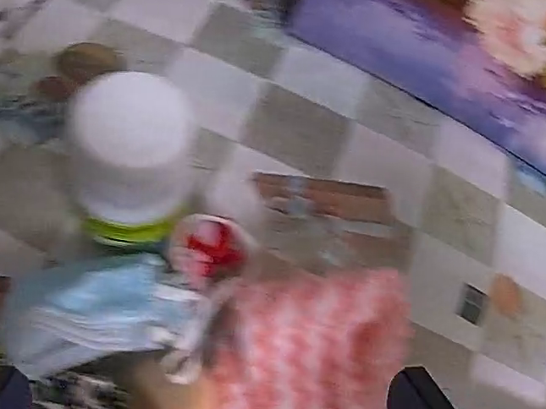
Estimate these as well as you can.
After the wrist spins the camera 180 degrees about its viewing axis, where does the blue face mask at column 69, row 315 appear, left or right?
Right.
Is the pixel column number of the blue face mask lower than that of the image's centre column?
Yes.
